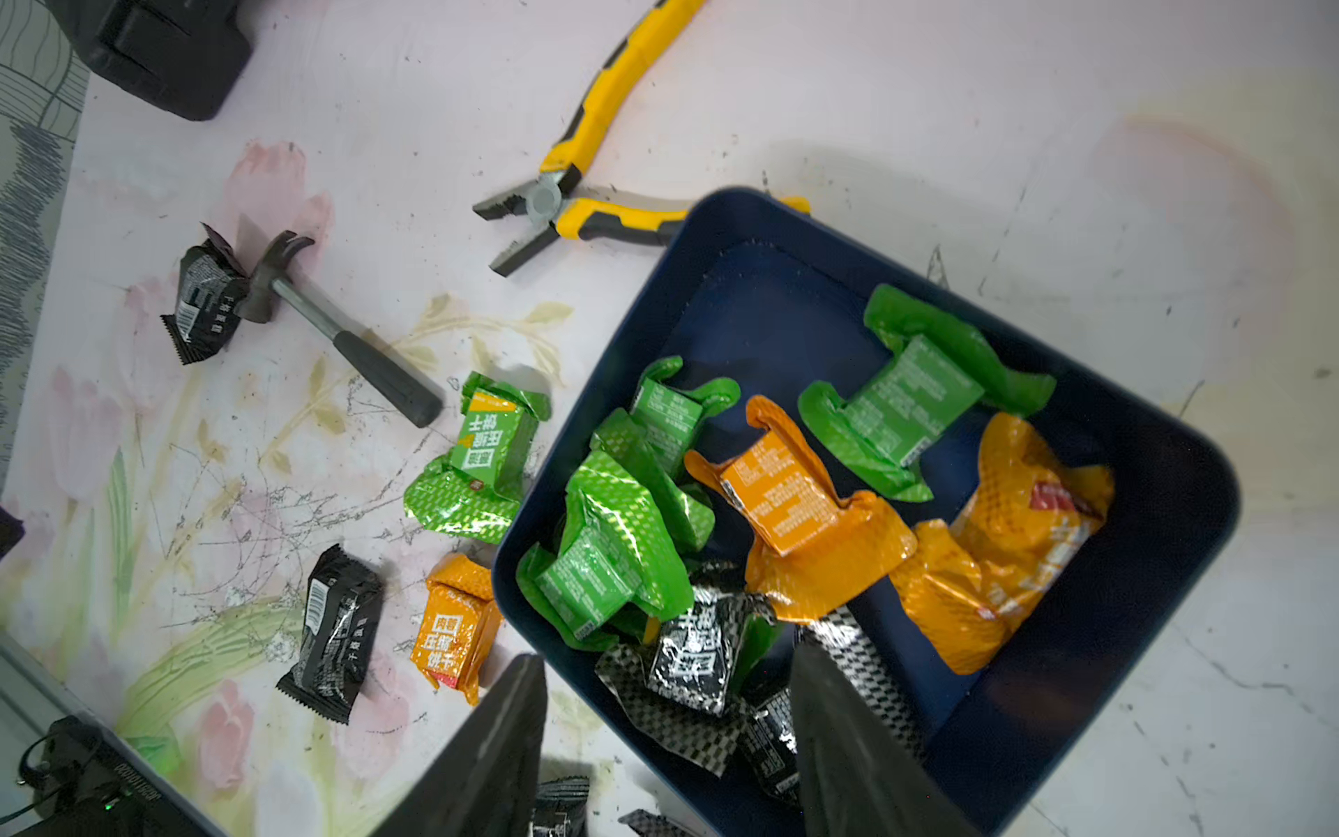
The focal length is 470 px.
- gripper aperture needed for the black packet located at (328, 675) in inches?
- about 1.5 inches
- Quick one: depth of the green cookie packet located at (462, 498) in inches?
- about 9.6 inches
